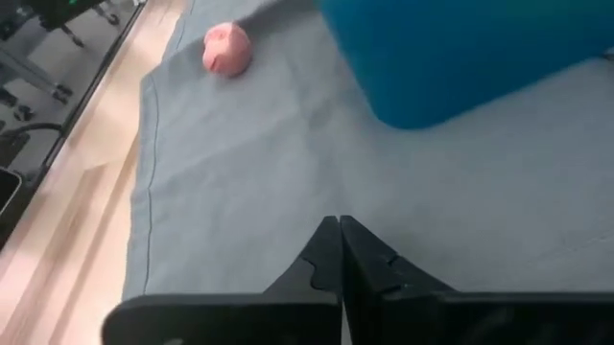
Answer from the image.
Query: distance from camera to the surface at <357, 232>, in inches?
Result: 3.5 in or so.
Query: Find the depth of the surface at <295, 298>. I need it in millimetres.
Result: About 35 mm from the camera.
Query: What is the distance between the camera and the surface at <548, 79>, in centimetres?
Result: Roughly 12.2 cm.
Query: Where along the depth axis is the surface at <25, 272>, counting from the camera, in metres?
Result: 0.161 m.
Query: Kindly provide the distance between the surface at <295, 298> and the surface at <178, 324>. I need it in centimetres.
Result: I'd say 1.4 cm.
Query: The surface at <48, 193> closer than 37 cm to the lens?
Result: yes
